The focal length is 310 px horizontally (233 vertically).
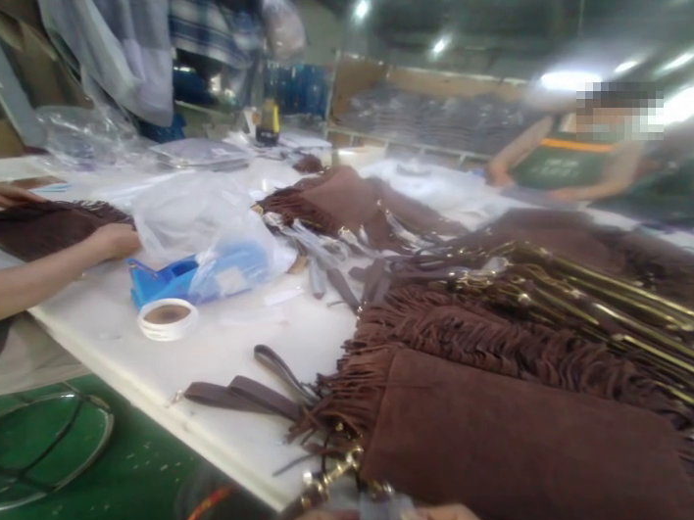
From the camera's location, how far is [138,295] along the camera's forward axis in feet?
1.408

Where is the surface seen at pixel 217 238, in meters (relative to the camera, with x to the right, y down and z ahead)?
(-0.188, -0.041, 0.432)

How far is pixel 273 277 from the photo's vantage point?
0.548 m

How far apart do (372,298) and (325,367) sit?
0.181 meters

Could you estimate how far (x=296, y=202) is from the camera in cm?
68.5

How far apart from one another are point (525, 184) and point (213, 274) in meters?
1.690

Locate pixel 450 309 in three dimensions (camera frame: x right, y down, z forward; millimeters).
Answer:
(142, 94, 436)

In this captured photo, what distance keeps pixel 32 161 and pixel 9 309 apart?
2.886 ft

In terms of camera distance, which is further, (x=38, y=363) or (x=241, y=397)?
(x=38, y=363)

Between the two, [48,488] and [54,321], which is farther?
[48,488]

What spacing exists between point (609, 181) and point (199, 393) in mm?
1997

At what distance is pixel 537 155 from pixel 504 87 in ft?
4.720

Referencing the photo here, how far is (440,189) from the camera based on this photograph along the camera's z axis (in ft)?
3.572

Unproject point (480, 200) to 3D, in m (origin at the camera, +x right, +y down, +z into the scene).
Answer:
(0.502, -0.291, 1.274)

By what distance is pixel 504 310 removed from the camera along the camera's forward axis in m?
0.479

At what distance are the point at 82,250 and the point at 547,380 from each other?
66.3cm

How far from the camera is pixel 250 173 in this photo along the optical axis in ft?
3.951

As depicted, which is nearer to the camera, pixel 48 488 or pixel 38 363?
pixel 38 363

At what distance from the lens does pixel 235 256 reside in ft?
1.531

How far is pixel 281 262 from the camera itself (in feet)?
1.819

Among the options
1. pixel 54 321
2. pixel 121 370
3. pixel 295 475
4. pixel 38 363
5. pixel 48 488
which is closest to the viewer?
pixel 295 475

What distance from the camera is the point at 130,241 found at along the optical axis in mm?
512

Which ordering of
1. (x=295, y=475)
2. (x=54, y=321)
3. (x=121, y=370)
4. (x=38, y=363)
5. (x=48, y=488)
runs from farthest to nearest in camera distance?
(x=48, y=488)
(x=38, y=363)
(x=54, y=321)
(x=121, y=370)
(x=295, y=475)
